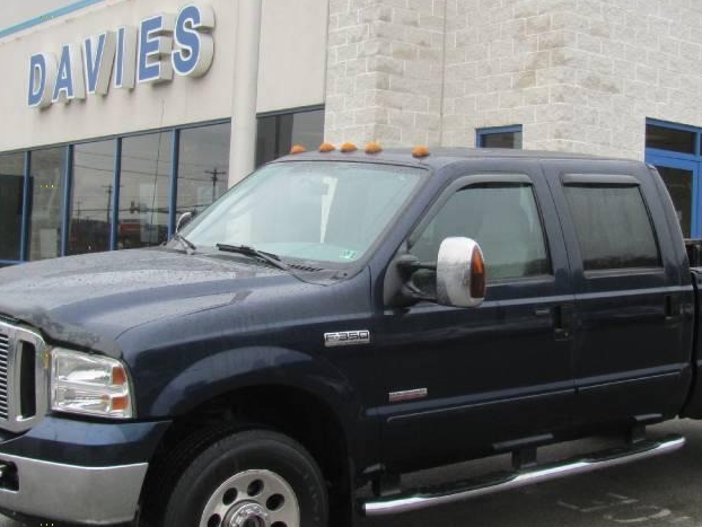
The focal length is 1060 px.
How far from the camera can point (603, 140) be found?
12.2 m

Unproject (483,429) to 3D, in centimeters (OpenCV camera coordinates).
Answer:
(64, 80, 515)

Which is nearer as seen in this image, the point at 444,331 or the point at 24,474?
the point at 24,474

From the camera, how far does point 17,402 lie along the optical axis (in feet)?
14.1

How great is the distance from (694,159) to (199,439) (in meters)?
10.7

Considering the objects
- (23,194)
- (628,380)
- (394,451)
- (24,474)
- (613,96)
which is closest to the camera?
(24,474)

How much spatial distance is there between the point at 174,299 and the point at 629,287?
103 inches

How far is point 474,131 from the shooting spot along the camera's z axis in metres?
12.8

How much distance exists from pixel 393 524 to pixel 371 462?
1.32 metres

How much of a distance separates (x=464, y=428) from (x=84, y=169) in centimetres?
1515

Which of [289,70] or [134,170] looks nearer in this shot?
[289,70]

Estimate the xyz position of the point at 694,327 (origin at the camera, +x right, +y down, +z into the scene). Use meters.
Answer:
(2.00, 0.37, 6.11)

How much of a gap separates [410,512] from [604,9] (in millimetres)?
7941

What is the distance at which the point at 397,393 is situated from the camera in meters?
4.84

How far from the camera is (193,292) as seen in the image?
4.48 m

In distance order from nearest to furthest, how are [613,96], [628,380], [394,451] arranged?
[394,451]
[628,380]
[613,96]

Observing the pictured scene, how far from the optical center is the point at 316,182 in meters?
5.66

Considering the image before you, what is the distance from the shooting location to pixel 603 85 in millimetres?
12207

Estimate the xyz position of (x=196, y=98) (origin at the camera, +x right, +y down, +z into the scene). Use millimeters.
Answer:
(-2256, -2417, 15575)

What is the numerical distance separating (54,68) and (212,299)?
53.4 ft

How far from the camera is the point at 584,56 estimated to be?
39.4 ft

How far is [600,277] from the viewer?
5.67m

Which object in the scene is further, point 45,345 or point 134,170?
point 134,170
